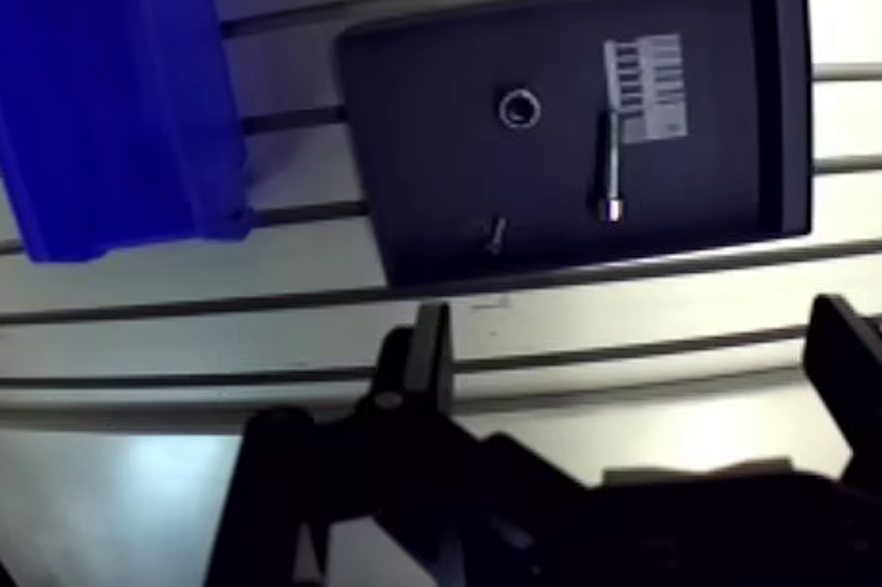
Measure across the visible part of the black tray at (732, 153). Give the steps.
Real span ≈ 21.1 cm
Opposite edges: (356, 165), (809, 92)
Span in the image = √((809 - 356)² + (165 - 92)²) = 459 px
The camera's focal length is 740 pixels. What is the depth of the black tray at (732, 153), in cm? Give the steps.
Distance = focal length · real span / span in the image = 740 · 21.1 / 459 = 34.0 cm
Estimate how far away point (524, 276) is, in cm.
38.8
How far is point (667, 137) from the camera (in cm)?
34.7
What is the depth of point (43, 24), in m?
0.312
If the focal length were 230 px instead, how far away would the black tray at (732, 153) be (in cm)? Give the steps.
Distance = focal length · real span / span in the image = 230 · 21.1 / 459 = 10.6 cm
